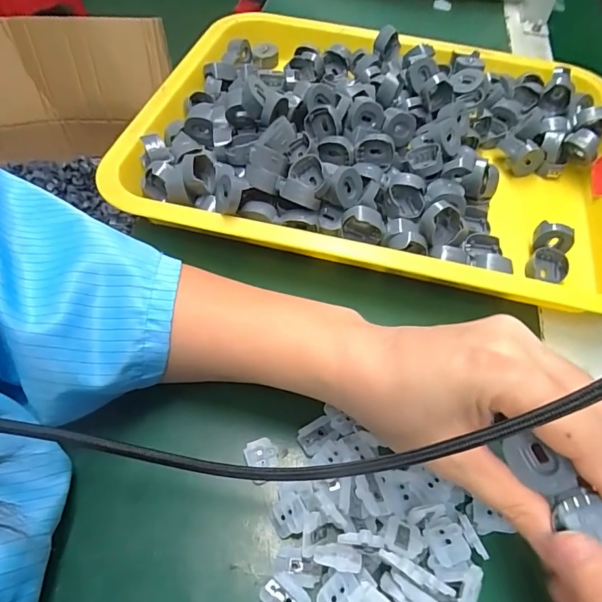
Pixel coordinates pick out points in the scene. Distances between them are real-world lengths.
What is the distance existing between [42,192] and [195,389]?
141 mm

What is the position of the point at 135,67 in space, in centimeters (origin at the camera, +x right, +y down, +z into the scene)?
(-36.4, -51.2, 100.8)

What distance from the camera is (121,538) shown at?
21.1 centimetres

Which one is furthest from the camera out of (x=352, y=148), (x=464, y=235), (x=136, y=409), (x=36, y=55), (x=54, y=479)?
(x=36, y=55)

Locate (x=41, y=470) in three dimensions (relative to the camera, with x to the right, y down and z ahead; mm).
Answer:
(-120, 79, 200)

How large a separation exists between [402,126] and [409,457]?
270 mm

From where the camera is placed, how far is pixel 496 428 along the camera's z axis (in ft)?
0.468

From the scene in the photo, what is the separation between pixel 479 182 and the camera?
1.040 ft

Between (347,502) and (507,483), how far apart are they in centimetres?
7.8

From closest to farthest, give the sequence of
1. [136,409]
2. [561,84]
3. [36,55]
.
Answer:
[136,409] < [561,84] < [36,55]

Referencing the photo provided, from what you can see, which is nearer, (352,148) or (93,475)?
(93,475)

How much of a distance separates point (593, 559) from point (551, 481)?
0.093ft

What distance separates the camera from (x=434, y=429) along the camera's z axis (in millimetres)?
166

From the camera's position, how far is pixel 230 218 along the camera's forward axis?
0.291 metres

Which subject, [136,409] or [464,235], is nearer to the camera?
[136,409]

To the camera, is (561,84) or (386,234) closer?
(386,234)

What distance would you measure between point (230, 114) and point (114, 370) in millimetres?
211

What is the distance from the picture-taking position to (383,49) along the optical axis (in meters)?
0.426

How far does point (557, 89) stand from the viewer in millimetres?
382

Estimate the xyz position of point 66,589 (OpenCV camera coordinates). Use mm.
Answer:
(-107, 132, 195)

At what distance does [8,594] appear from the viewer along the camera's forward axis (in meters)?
0.160

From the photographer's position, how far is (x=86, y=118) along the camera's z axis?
3.599 ft

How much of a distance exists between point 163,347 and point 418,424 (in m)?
0.125
